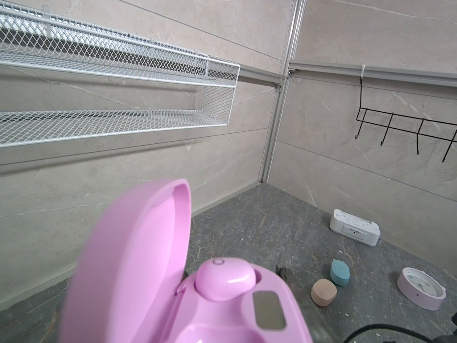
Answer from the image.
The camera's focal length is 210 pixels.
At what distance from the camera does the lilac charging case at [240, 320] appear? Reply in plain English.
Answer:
Somewhere near 5.8 cm.
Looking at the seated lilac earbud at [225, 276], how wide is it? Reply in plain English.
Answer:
1.4 cm wide.
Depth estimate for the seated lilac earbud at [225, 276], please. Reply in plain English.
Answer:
The depth is 6.9 cm.
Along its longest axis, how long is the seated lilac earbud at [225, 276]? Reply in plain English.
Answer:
It's about 2.1 cm long.
